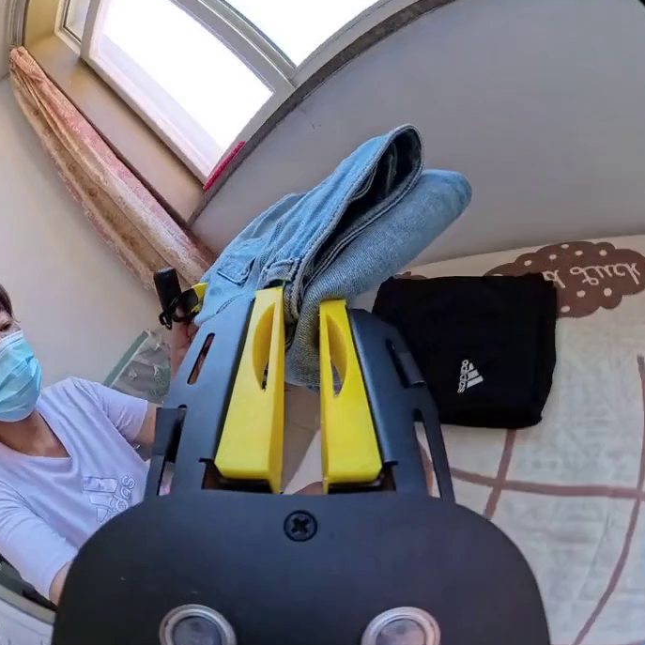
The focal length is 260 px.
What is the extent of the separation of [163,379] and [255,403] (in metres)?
1.383

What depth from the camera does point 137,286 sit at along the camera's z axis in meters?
1.129

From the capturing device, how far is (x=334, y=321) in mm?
104

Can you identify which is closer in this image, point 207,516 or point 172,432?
point 207,516

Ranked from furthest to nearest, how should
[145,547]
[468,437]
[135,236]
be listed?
[135,236]
[468,437]
[145,547]

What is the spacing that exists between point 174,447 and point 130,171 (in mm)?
1341

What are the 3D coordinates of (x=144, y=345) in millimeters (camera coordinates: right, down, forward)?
(-890, 111, 1131)

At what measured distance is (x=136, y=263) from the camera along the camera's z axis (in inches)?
40.04

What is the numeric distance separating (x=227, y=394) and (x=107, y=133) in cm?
145.1

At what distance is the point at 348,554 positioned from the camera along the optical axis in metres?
0.040

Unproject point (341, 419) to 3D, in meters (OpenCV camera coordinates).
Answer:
(0.006, 0.027, 0.072)

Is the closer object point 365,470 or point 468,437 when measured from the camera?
point 365,470

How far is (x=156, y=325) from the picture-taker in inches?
46.52

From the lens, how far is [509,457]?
26.0 cm

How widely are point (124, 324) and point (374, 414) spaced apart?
144.1 centimetres

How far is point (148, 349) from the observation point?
1144 millimetres

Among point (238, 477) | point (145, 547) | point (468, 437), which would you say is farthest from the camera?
point (468, 437)

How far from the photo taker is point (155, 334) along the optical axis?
1163 mm

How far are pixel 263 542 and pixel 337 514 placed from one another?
16mm

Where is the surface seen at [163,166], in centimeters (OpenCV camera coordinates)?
(-67.9, -68.9, 90.8)

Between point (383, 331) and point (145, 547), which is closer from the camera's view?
point (145, 547)

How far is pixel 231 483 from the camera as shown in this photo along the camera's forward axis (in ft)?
0.193

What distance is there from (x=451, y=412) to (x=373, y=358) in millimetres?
329
